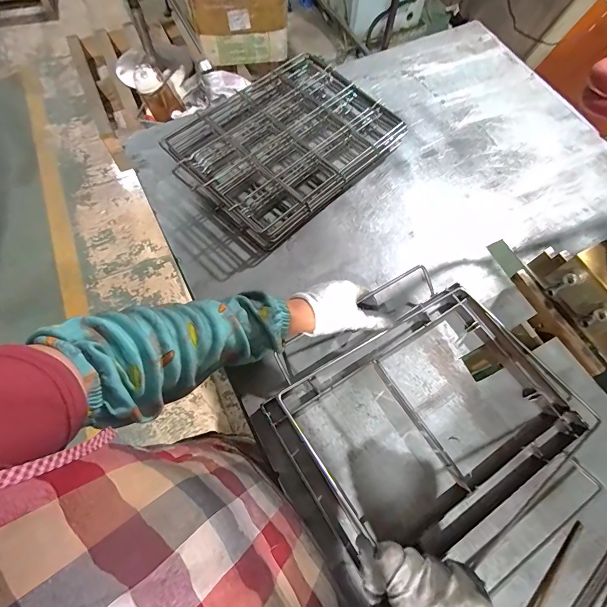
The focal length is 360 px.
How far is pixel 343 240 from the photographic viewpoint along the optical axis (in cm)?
55.4

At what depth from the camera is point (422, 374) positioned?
0.481 m

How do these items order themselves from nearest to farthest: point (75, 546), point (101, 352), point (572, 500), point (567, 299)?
1. point (75, 546)
2. point (101, 352)
3. point (572, 500)
4. point (567, 299)

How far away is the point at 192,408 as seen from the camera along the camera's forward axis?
1288 mm

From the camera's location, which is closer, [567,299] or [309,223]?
[567,299]

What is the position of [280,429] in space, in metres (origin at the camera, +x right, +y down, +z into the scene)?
(-0.029, 0.155, 0.443)

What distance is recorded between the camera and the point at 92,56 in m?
2.080

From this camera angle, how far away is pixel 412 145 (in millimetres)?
643

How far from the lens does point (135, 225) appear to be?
1.600 m

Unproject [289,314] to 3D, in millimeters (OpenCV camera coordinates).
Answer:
(-16, 12, 406)

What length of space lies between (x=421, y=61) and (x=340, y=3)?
1752mm

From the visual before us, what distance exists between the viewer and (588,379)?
48.1 cm

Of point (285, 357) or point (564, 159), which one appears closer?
point (285, 357)

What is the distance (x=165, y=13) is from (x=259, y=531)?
2.827 meters

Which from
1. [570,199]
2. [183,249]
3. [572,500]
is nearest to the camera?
[572,500]

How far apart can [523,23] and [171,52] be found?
6.187 feet

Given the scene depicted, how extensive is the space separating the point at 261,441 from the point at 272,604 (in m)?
0.221

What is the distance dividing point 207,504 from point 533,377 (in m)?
0.437

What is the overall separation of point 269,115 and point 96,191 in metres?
1.451

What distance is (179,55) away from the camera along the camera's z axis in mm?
1920

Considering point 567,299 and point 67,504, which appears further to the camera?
point 567,299

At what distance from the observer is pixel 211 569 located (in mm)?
203

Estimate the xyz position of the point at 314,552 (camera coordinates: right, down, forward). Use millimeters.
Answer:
(10, 226, 327)
